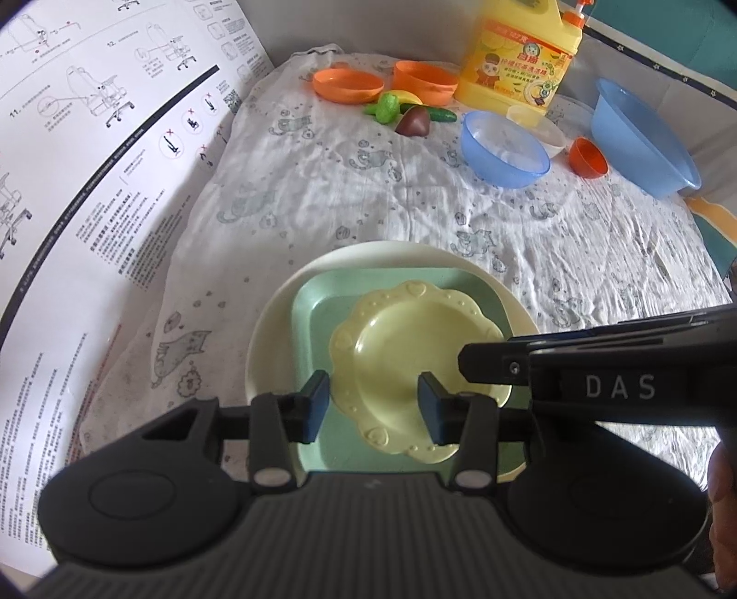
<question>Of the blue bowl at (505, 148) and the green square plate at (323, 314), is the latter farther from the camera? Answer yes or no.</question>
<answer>no</answer>
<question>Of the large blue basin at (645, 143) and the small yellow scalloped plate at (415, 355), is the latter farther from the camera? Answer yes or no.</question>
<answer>no</answer>
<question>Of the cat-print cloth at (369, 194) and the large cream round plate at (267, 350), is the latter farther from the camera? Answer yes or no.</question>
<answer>no</answer>
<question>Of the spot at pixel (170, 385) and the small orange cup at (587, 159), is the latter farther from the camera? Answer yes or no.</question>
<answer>yes</answer>
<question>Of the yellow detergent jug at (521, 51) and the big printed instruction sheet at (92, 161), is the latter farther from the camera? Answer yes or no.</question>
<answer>no</answer>
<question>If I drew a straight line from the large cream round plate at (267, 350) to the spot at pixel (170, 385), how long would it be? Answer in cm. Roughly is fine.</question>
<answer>About 7 cm apart.</answer>
